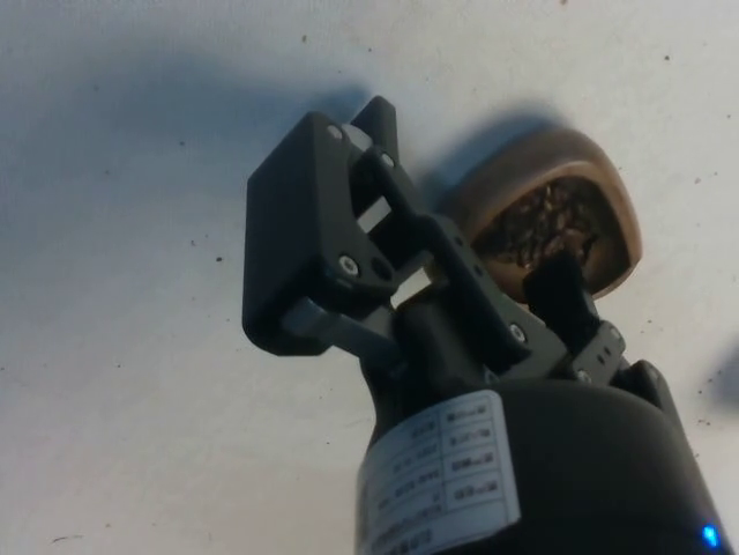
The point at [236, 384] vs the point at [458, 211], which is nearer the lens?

the point at [458, 211]

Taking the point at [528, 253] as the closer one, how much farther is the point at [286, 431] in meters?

0.071 m

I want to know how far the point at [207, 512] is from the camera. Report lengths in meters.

0.403 m

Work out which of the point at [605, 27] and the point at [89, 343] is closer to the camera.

the point at [605, 27]

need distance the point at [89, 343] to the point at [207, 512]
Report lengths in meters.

0.157 m

